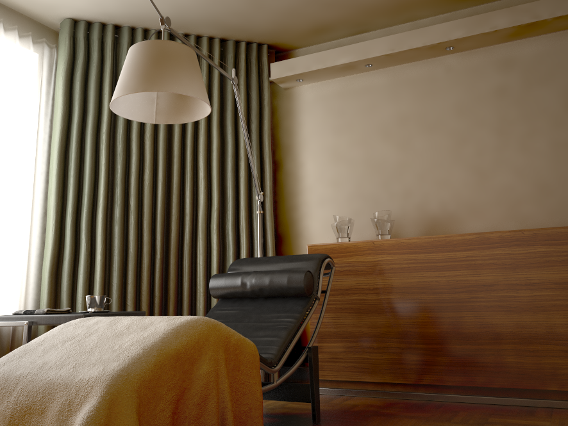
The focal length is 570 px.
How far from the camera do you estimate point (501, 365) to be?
3074 millimetres

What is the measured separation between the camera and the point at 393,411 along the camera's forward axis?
9.68ft

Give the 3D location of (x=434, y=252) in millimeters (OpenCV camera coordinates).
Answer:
(860, 224, 3292)

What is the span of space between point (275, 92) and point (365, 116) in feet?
2.61

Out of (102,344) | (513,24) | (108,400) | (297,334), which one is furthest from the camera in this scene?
(513,24)

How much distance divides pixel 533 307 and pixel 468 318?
0.33 m

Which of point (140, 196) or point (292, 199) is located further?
point (292, 199)

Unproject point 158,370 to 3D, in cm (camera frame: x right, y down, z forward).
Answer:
(-38, 47, 173)

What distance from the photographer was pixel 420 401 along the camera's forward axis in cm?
320

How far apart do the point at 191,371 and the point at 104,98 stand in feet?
8.15

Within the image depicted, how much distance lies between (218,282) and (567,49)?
2577 mm

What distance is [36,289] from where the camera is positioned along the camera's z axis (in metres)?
3.57

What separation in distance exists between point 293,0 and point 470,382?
2527 millimetres

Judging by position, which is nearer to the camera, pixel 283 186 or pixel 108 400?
pixel 108 400

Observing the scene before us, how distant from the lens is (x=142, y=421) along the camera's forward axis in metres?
1.66

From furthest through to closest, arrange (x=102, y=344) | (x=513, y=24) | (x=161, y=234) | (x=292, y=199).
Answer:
(x=292, y=199) > (x=161, y=234) > (x=513, y=24) > (x=102, y=344)

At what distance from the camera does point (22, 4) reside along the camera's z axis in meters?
3.57

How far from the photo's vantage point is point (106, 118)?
12.3 feet

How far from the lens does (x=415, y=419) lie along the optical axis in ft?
9.01

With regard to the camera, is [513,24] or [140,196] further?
[140,196]

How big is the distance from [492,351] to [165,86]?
218cm

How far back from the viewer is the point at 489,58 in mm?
3701

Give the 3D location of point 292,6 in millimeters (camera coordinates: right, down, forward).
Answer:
(59, -1386, 3693)
